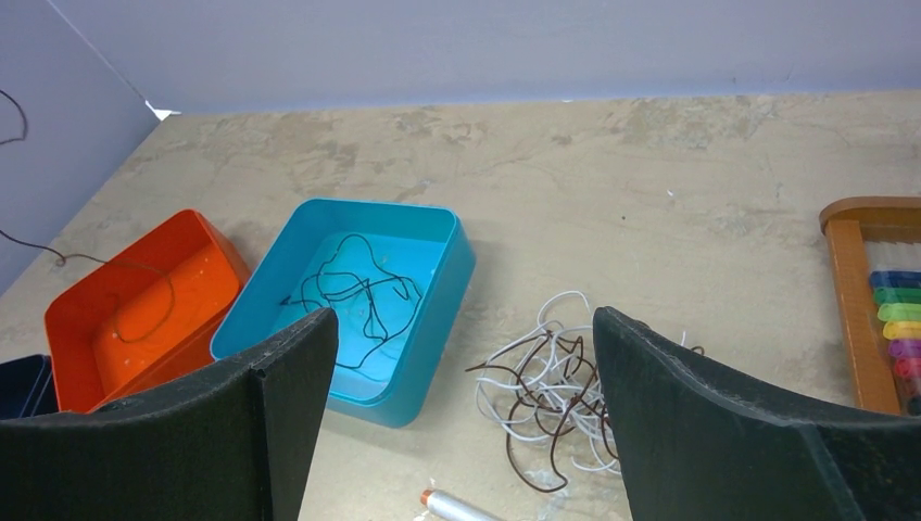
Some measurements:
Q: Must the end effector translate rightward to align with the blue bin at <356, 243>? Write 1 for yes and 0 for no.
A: 0
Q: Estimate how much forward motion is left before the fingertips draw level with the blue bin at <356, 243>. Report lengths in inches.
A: approx. 10.0 in
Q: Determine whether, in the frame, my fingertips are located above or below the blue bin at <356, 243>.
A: below
